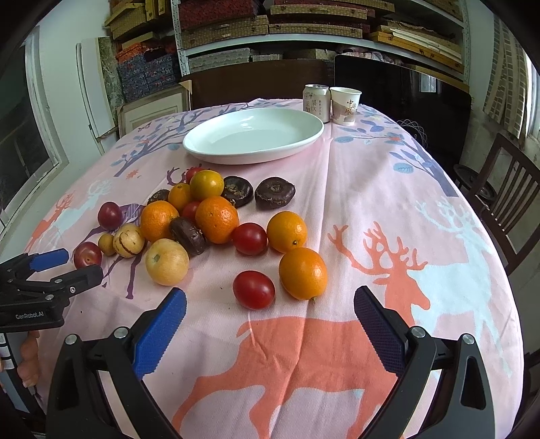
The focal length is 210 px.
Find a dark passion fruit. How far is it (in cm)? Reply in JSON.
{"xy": [274, 192], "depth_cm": 22.6}
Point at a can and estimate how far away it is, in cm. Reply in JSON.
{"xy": [316, 95], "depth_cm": 37.6}
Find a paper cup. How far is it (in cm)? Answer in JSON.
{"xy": [346, 98], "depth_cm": 35.9}
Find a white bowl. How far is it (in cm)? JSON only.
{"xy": [253, 134], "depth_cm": 38.3}
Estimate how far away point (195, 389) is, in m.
0.11
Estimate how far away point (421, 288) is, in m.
0.15
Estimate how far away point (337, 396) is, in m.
0.10
